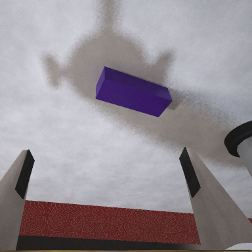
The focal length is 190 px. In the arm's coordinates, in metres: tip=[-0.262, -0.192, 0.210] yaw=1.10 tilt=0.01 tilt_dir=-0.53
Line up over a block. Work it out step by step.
Block: pixel (132, 92)
Going straight down, the gripper lands at: (104, 54)
Offset right in the image ≈ 0.033 m
Offset up in the image ≈ -0.037 m
Image right, in the arm's axes = (cos(yaw), sin(yaw)) = (cos(1.10), sin(1.10)) = (0.454, 0.891)
Image up, in the arm's axes = (-sin(yaw), cos(yaw)) = (-0.891, 0.454)
Move = offset right * image right + offset up * image up = 0.033 * (0.454, 0.891) + (-0.037) * (-0.891, 0.454) = (0.048, 0.013) m
Target = tip + move = (-0.262, -0.192) + (0.048, 0.013) = (-0.214, -0.179) m
Length of the move = sqrt(0.048^2 + 0.013^2) = 0.050 m
Lined up to begin with (within 0.02 m)? 0.050 >= 0.02, so no
